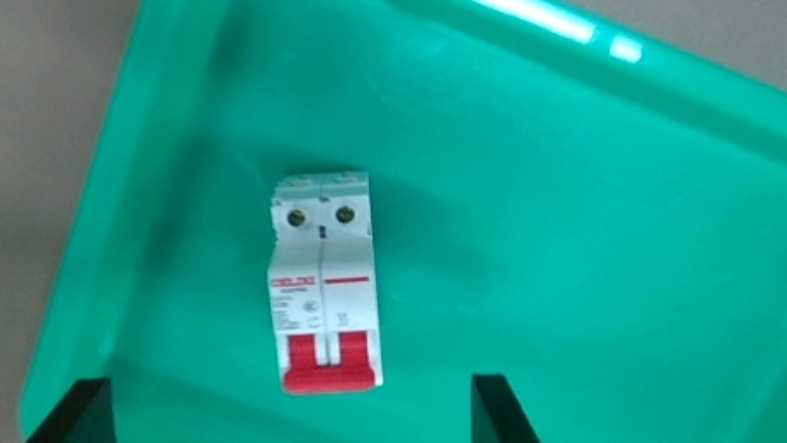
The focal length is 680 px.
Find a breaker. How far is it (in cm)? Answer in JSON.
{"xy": [327, 283], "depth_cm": 23.0}
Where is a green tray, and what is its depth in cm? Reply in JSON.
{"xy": [613, 252], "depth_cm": 29.1}
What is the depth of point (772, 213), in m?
0.284
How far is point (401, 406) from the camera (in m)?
0.311
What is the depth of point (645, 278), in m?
0.293
